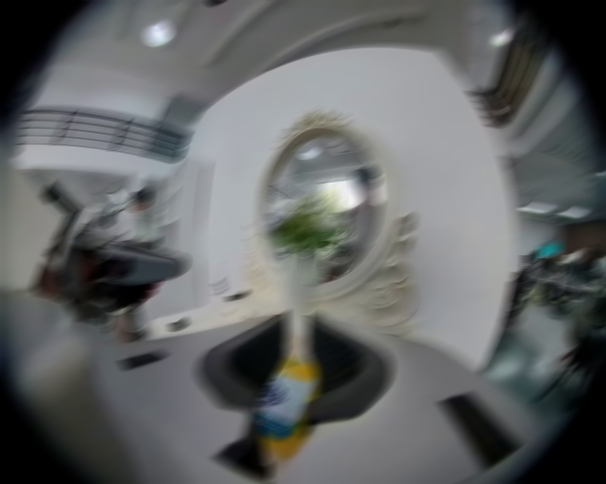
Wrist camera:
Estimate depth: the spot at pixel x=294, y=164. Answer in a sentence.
It's about 554 mm away.
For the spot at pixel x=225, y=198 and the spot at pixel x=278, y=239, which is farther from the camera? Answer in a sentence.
The spot at pixel x=225, y=198 is deeper.
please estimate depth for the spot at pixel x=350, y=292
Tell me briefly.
396 mm, roughly.
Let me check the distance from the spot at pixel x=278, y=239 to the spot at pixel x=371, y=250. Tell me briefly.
Estimated: 267 mm.
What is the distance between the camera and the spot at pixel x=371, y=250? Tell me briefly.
Estimated at 365 mm.
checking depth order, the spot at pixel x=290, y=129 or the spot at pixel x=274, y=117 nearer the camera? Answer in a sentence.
The spot at pixel x=290, y=129 is closest.
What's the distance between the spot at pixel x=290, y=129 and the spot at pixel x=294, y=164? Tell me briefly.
142 mm
